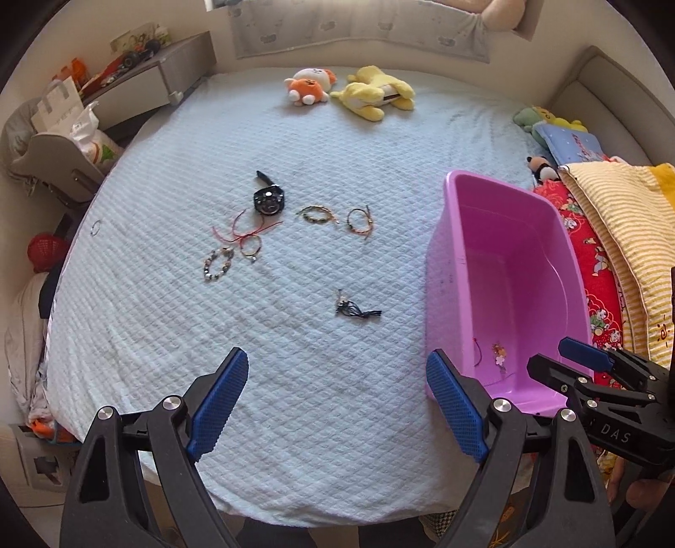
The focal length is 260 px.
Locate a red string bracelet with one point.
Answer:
[242,237]

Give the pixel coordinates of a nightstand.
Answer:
(148, 80)

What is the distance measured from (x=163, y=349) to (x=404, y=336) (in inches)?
17.68

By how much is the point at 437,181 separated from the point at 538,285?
34.9cm

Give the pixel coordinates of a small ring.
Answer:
(96,228)

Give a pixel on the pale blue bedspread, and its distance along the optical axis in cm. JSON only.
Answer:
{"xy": [338, 148], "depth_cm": 60.6}

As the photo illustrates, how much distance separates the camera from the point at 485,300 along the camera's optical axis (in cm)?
45.8

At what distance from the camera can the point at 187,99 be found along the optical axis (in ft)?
2.446

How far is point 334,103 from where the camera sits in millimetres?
701

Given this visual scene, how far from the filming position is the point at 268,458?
0.337 metres

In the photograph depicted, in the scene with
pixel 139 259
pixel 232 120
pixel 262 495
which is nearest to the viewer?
pixel 262 495

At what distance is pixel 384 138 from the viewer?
2.074 ft

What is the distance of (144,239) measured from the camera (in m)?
0.491

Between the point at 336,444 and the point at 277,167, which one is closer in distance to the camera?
the point at 336,444

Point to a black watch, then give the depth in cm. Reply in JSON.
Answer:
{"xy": [268, 200], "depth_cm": 49.1}

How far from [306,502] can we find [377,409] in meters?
0.203

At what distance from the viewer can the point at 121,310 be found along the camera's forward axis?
0.422 meters

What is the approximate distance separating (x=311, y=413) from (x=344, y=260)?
0.910 ft

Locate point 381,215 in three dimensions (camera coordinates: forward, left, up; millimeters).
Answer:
(526, -91, 140)

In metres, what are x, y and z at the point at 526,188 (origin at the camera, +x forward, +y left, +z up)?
(0.594, -0.572, 0.285)

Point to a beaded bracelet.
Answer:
(217, 264)

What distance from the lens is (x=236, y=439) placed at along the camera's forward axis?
0.348 metres

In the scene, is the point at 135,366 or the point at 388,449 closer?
the point at 388,449
